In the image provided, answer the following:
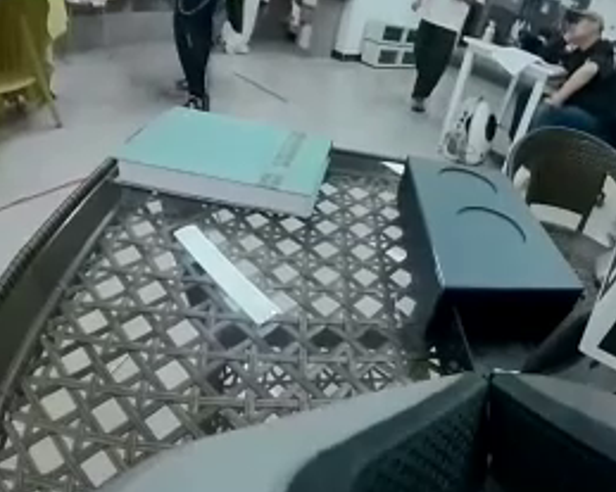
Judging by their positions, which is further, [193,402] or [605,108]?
[605,108]

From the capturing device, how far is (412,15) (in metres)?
3.80

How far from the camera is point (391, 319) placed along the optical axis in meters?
0.35

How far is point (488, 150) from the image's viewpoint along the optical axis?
215.3 centimetres

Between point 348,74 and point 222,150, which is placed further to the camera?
point 348,74

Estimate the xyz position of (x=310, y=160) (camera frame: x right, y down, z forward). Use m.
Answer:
(0.000, -0.109, 0.478)

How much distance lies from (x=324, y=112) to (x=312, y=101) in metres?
0.23

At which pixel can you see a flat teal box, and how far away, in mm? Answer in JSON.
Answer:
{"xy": [227, 162], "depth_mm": 453}

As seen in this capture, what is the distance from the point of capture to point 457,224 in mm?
334

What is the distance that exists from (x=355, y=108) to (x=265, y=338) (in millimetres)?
2571

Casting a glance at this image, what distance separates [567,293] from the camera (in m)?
0.27

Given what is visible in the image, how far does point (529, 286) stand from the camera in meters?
0.27

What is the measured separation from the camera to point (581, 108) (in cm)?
156.1

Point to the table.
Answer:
(153,357)

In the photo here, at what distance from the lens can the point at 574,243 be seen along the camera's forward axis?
89.0 cm

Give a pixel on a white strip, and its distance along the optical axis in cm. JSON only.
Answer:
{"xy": [234, 276], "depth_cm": 38.0}

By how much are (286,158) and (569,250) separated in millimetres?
884

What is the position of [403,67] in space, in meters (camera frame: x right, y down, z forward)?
(1.002, -2.153, 3.960)

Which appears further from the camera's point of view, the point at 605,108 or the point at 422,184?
the point at 605,108

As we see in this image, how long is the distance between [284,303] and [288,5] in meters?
4.23
